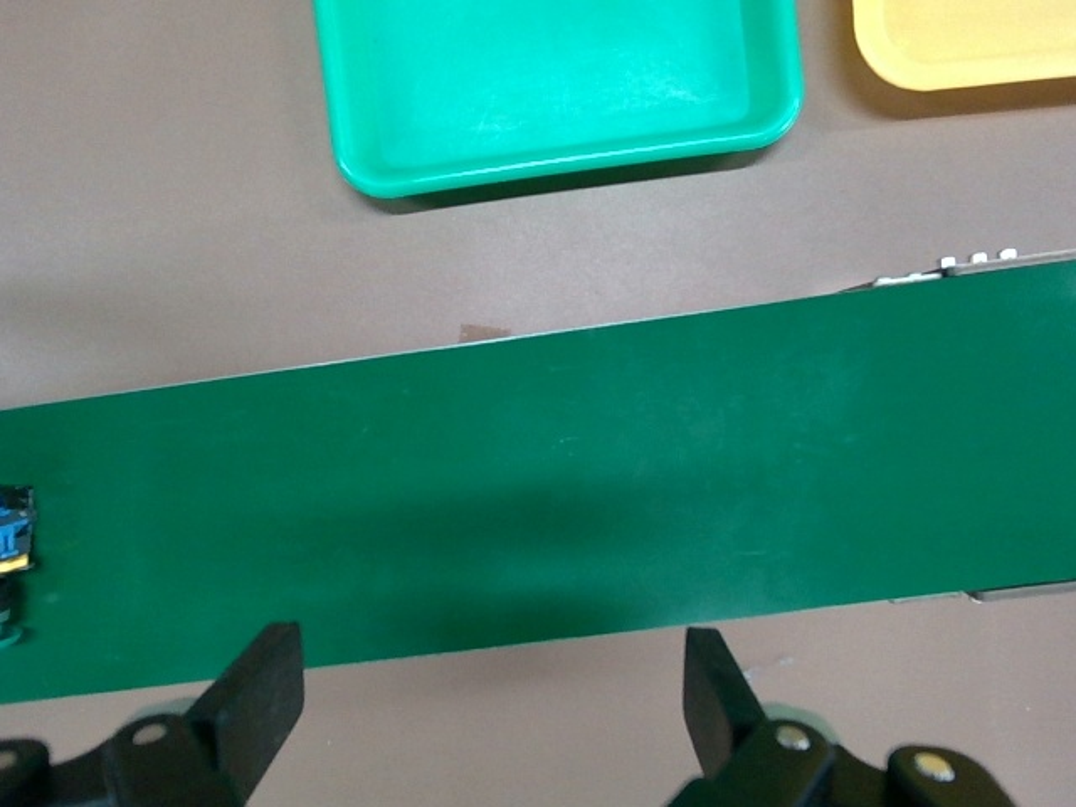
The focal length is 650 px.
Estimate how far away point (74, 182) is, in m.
0.384
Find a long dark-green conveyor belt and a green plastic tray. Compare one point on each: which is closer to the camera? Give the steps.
Long dark-green conveyor belt: at (834, 449), depth ≈ 30.6 cm
Green plastic tray: at (454, 93), depth ≈ 37.0 cm
Depths: 30.6 < 37.0
Answer: long dark-green conveyor belt
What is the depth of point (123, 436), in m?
0.321
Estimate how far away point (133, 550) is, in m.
0.324
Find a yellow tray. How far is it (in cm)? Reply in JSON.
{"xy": [920, 42], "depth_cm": 35.8}
